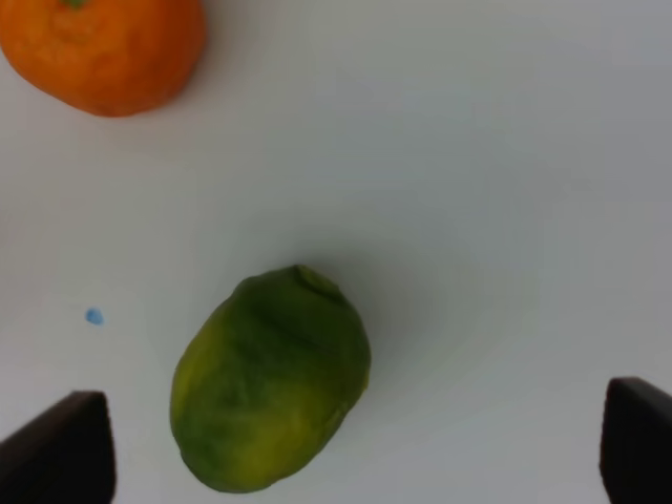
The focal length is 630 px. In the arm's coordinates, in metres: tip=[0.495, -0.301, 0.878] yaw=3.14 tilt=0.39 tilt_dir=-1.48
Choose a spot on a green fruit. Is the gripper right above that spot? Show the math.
Green fruit: at (271, 375)
Where the gripper would land: (358, 342)
Gap right in the image ≈ -0.029 m
Gap up in the image ≈ -0.009 m
Image right, in the arm's axes = (cos(yaw), sin(yaw)) = (cos(3.14), sin(3.14)) = (-1.000, 0.002)
Image up, in the arm's axes = (-sin(yaw), cos(yaw)) = (-0.002, -1.000)
Move = gap right * image right + gap up * image up = -0.029 * (-1.000, 0.002) + (-0.009) * (-0.002, -1.000) = (0.029, 0.009) m
New position = tip + move = (0.495, -0.301) + (0.029, 0.009) = (0.524, -0.292) m
Distance to move = sqrt(0.029^2 + 0.009^2) = 0.030 m
Lined up (within 0.02 m)? 0.030 >= 0.02, so no
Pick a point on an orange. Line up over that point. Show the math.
Orange: at (116, 58)
Where the gripper would land: (358, 342)
Gap right in the image ≈ -0.083 m
Gap up in the image ≈ 0.099 m
Image right, in the arm's axes = (cos(yaw), sin(yaw)) = (cos(3.14), sin(3.14)) = (-1.000, 0.002)
Image up, in the arm's axes = (-sin(yaw), cos(yaw)) = (-0.002, -1.000)
Move = gap right * image right + gap up * image up = -0.083 * (-1.000, 0.002) + 0.099 * (-0.002, -1.000) = (0.083, -0.099) m
New position = tip + move = (0.495, -0.301) + (0.083, -0.099) = (0.578, -0.400) m
Distance to move = sqrt(0.083^2 + (-0.099)^2) = 0.129 m
Already lined up (within 0.02 m)? 0.129 >= 0.02, so no
